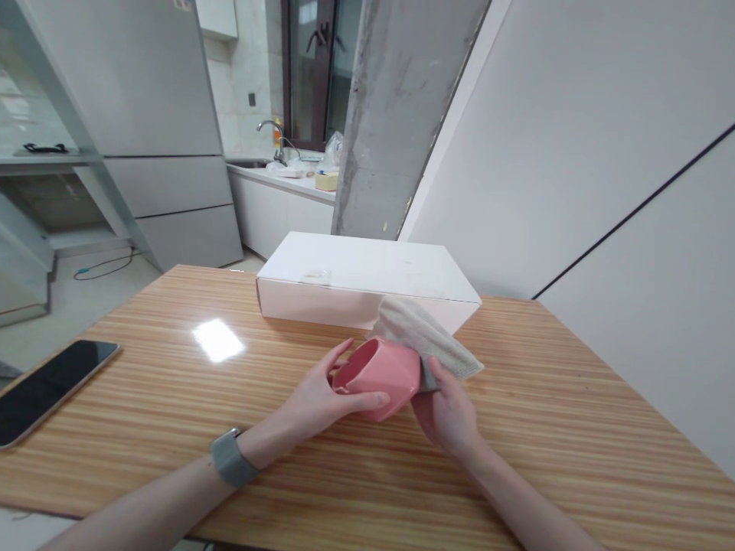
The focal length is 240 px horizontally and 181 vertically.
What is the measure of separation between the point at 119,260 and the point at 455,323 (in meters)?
2.352

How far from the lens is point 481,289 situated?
907 millimetres

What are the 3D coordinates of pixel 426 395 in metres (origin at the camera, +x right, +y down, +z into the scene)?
(0.060, 0.172, 0.280)

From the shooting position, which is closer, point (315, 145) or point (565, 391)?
point (565, 391)

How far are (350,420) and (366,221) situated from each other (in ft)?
2.118

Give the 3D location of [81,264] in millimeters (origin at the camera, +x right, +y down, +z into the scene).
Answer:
(-2120, -104, 1398)

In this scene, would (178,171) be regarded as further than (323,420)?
Yes

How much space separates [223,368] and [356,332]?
8.82 inches

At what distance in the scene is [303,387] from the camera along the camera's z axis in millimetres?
255

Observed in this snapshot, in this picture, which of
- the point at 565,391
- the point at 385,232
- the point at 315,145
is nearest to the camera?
the point at 565,391

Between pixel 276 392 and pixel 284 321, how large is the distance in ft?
0.490

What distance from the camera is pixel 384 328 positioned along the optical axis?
370mm

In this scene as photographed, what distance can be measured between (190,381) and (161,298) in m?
0.240

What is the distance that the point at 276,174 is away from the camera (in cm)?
111.5

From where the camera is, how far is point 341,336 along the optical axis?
1.359 feet

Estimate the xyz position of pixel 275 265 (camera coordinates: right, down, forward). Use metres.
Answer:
(-0.156, -0.022, 0.380)

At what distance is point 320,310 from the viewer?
403mm

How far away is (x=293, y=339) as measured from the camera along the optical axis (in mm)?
390

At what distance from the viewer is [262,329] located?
1.298ft

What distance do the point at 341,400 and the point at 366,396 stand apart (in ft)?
0.079

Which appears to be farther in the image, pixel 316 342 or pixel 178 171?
pixel 178 171

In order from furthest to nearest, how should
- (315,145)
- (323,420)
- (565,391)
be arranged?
1. (315,145)
2. (565,391)
3. (323,420)

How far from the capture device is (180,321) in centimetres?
37.7
